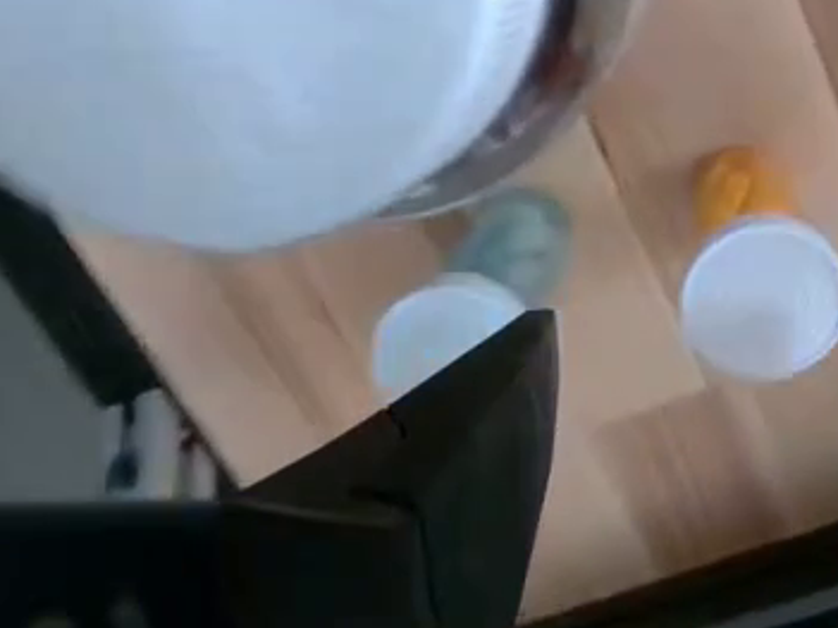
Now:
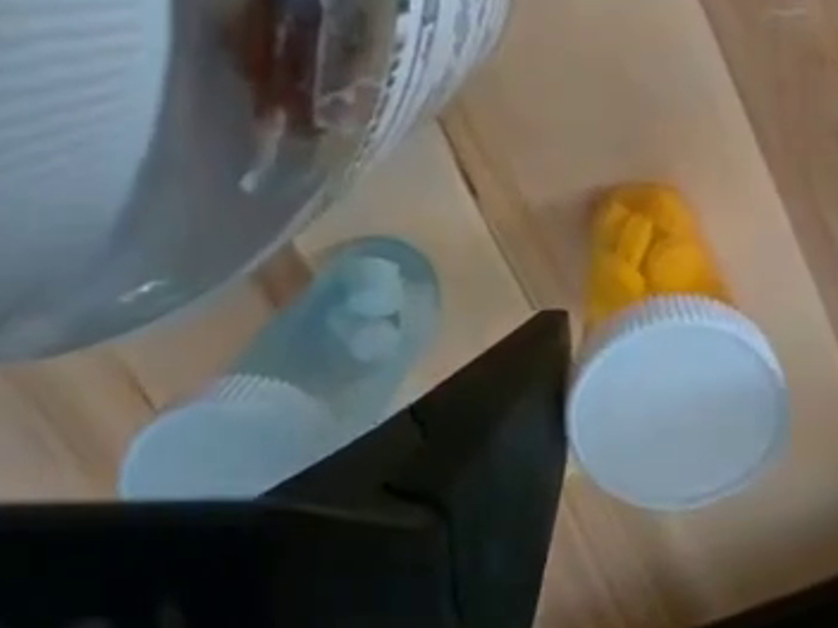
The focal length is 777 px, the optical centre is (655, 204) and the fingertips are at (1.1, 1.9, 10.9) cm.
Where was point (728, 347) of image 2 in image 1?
[808, 251]
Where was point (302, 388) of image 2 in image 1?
[503, 286]
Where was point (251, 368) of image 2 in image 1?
[464, 270]
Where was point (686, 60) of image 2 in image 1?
[784, 48]
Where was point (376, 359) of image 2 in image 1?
[531, 283]
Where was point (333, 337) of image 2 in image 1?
[494, 269]
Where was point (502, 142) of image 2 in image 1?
[631, 116]
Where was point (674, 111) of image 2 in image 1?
[772, 89]
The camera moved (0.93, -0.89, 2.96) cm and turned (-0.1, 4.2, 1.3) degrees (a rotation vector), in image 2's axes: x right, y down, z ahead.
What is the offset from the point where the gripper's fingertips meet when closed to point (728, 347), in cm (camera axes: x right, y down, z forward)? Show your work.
Same point in image 1: (808, 251)
Lens distortion: small
With the camera's turn undone = (808, 251) rotated by (0.1, -4.2, -1.3) degrees = (751, 246)
Disparity in y = 246 - 347 = -101 px
Pixels from centre = 246 - 204 = 42 px
Depth = (focal length * move down - pixels from centre * move ahead) / disparity = (777 * (-0.89) - 42 * 2.96) / (-101) = (-691.53 - 124.32) / (-101) = -815.85 / (-101) = 8.1 cm
Right of the camera = (x - centre x) * depth / focal length = (728 - 655) * 8.1 / 777 = 0.8 cm
Down from the camera = (y - centre y) * depth / focal length = (347 - 204) * 8.1 / 777 = 1.5 cm
From the fingertips = (right, down, depth) - fingertips = (0.8, 1.5, 8.1) - (1.1, 1.9, 10.9) = (-0.3, -0.4, -2.8) cm
Between the fingers? maybe
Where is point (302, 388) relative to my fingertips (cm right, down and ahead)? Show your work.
Same point in image 1: (503, 286)
Lens distortion: small
With the camera's turn undone = (503, 286) rotated by (0.1, -4.2, -1.3) degrees = (445, 290)
Disparity in x = 445 - 302 = 143 px
Pixels from centre = 445 - 655 = -210 px
Depth = (focal length * move right - pixels from centre * move ahead) / disparity = (777 * 0.93 - (-210) * 2.96) / 143 = (722.61 - (-621.6)) / 143 = 1344.21 / 143 = 9.4 cm
Right of the camera = (x - centre x) * depth / focal length = (302 - 655) * 9.4 / 777 = -4.3 cm
Down from the camera = (y - centre y) * depth / focal length = (388 - 204) * 9.4 / 777 = 2.2 cm
From the fingertips = (right, down, depth) - fingertips = (-4.3, 2.2, 9.4) - (1.1, 1.9, 10.9) = (-5.4, 0.3, -1.5) cm
Between the fingers? no
